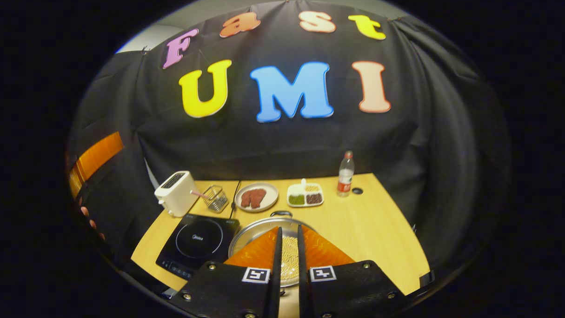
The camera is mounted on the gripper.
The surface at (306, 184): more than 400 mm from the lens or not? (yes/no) yes
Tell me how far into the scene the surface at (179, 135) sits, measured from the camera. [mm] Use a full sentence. Relative to the camera, the surface at (179, 135) sits at a depth of 691 mm.
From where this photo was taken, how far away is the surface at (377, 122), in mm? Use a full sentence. Judging by eye, the surface at (377, 122) is 611 mm from the camera.
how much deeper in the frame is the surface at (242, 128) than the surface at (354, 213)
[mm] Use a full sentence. Relative to the surface at (354, 213), the surface at (242, 128) is further back by 192 mm.
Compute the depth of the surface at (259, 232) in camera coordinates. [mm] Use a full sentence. The camera sees the surface at (259, 232) at a depth of 429 mm.
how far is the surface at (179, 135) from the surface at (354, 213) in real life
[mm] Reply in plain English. Straight-line distance, the surface at (354, 213) to the surface at (179, 135): 971 mm.
